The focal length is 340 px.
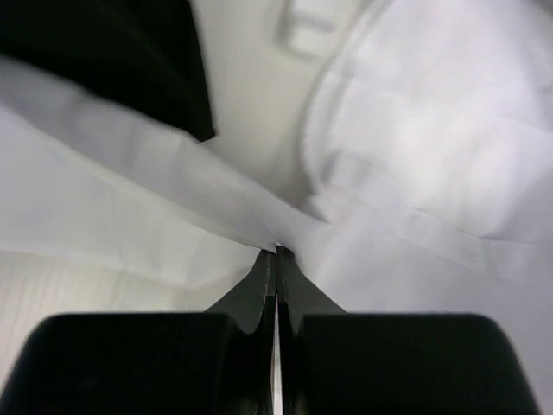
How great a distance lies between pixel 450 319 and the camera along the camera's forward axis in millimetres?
34

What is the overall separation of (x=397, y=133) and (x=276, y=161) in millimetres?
93

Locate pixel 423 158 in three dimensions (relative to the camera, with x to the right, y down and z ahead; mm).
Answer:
(108, -39, 253)

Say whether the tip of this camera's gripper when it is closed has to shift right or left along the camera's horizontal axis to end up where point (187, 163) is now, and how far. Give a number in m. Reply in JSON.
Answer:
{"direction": "left", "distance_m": 0.055}

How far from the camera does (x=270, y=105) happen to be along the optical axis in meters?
0.222

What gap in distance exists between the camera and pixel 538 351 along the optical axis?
0.301 metres

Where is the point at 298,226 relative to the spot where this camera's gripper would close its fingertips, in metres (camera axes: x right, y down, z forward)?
(0.014, -0.009, 0.077)

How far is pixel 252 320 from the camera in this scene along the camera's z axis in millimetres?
73

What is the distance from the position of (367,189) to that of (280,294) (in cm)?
16.5

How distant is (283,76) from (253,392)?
0.667ft

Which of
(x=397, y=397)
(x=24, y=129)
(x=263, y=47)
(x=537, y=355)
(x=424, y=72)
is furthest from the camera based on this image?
(x=537, y=355)

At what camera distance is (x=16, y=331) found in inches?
7.60

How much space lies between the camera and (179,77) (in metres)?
0.195

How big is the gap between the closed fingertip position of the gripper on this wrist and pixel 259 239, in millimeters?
73

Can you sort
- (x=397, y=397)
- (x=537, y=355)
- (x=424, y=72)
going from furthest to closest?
(x=537, y=355), (x=424, y=72), (x=397, y=397)

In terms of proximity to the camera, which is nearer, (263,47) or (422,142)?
(263,47)

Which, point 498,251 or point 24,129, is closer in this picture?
point 24,129

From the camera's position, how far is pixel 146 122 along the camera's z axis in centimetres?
19.9

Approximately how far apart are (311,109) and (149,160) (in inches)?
4.33

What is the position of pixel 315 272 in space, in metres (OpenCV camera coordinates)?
(0.024, 0.041, 0.228)

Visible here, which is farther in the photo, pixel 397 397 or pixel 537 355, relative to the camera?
pixel 537 355

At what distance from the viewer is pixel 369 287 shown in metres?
0.244

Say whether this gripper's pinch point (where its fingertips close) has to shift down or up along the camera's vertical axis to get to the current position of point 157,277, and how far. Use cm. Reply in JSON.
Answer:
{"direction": "down", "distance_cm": 2.2}

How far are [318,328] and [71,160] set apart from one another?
20.6cm

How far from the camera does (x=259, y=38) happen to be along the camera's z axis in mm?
217

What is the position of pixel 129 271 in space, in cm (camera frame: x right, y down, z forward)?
(-9.2, 3.7, 20.6)

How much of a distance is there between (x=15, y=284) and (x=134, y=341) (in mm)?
212
